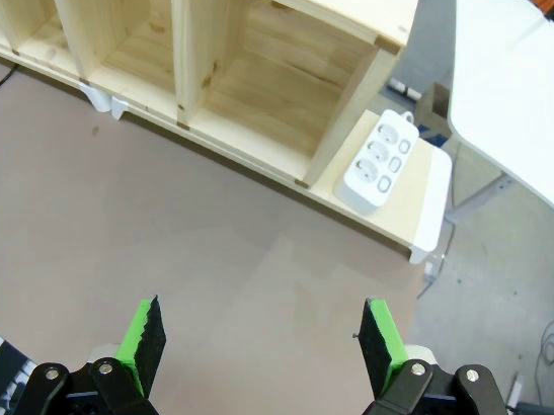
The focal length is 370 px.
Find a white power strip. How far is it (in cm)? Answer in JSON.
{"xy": [369, 181], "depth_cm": 49.4}
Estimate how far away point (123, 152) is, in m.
0.561
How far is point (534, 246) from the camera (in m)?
1.672
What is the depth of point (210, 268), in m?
0.514
